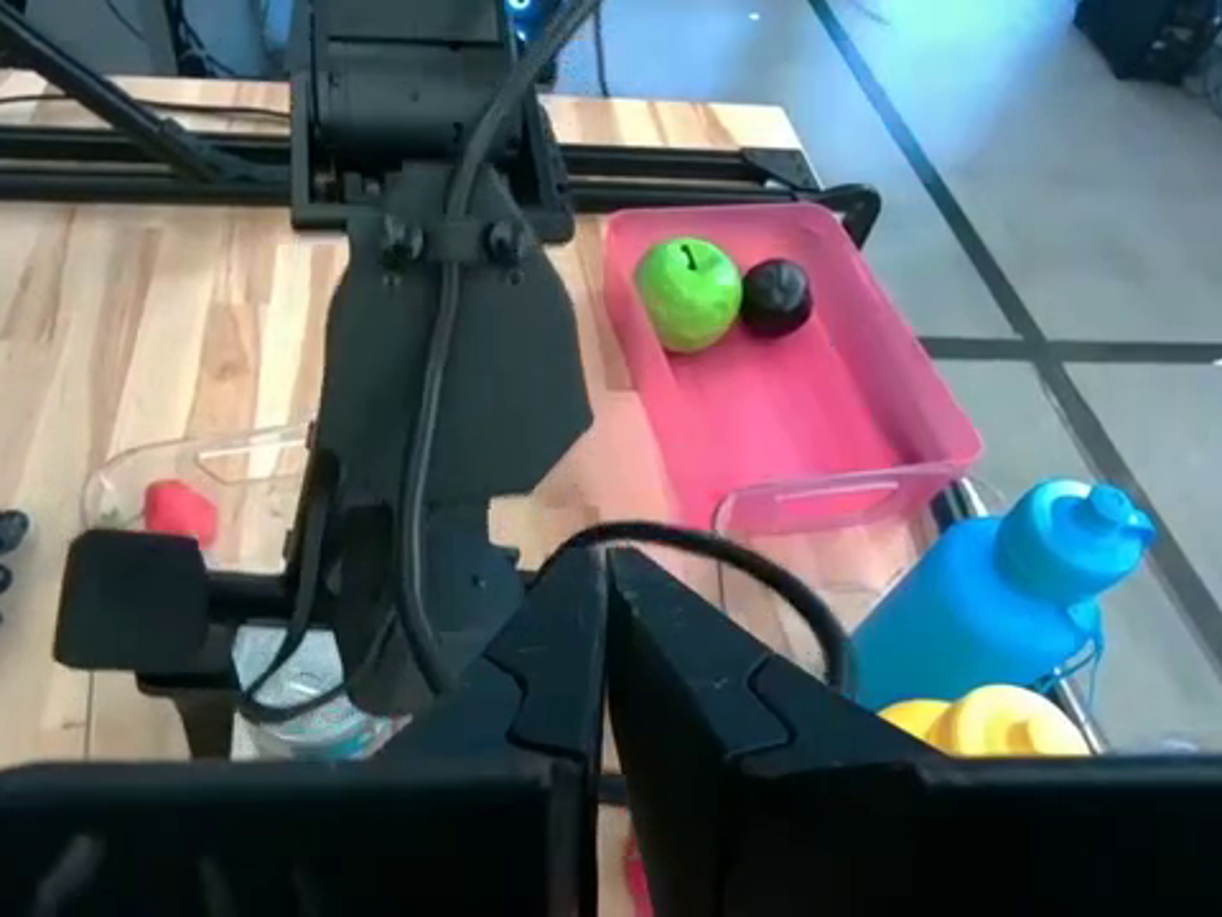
1. I'm wondering whether the green apple is less wide than 17 centimetres.
1: Yes
2: No
1
2. What depth does the camera see the pink tray at?
1: 61 centimetres
2: 121 centimetres
1
